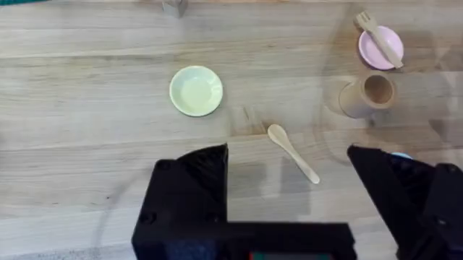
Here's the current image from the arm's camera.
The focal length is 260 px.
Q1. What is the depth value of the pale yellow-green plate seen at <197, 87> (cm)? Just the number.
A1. 40.5

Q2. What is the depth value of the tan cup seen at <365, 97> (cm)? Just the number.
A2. 37.2

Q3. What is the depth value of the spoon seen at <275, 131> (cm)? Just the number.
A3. 40.4

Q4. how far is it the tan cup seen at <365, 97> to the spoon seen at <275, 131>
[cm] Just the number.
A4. 13.4

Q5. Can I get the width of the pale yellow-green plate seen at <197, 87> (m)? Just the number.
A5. 0.078

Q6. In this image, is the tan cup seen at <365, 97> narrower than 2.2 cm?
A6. No.

